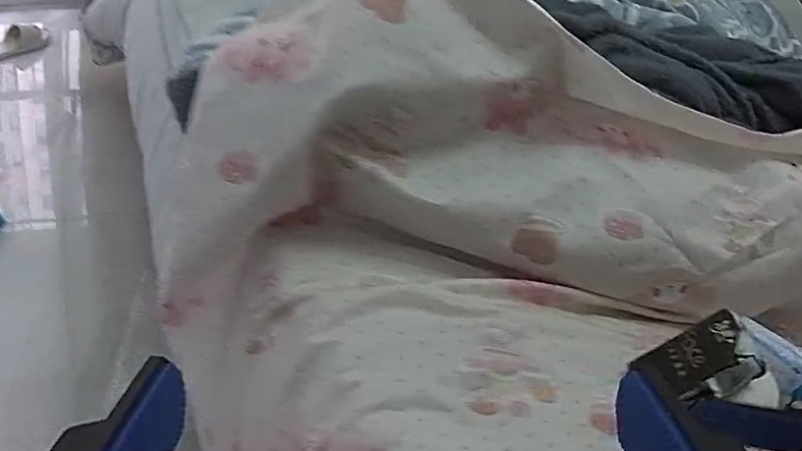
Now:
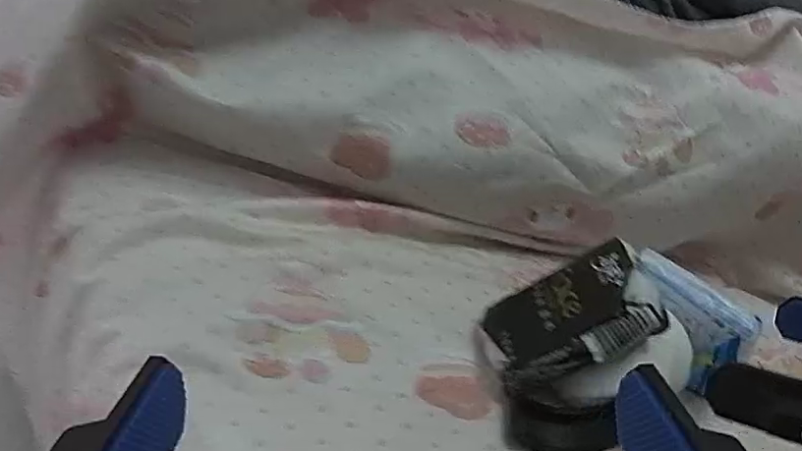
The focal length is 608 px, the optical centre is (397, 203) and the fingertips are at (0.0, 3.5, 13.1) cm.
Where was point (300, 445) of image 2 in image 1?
out of view
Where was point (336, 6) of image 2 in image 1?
[504, 121]
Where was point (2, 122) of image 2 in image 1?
[230, 204]
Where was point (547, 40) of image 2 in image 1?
[666, 150]
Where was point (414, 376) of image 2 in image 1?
[587, 412]
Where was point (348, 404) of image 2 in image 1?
[547, 431]
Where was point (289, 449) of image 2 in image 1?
out of view
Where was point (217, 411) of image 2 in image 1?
[451, 439]
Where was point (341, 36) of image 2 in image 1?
[511, 147]
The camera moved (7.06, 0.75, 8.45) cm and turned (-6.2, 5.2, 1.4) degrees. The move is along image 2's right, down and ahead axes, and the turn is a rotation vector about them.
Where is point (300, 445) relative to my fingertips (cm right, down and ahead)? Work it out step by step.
Same point in image 1: out of view, so can't triangulate
Estimated depth ≈ 20.3 cm
Right of the camera ≈ -3.5 cm
Down from the camera ≈ 8.6 cm
Offset = (right, down, depth) - fingertips = (-3.5, 8.6, 20.3) - (0.0, 3.5, 13.1) = (-3.5, 5.1, 7.2) cm
Is that point where the fingertips would close? no
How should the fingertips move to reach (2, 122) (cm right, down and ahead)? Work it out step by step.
Same point in image 1: (230, 204)
Lens distortion: too large to triangulate
Estimated depth ≈ 26.7 cm
Right of the camera ≈ -20.7 cm
Down from the camera ≈ -4.3 cm
Offset = (right, down, depth) - fingertips = (-20.7, -4.3, 26.7) - (0.0, 3.5, 13.1) = (-20.7, -7.8, 13.6) cm
Is that point where the fingertips would close? no
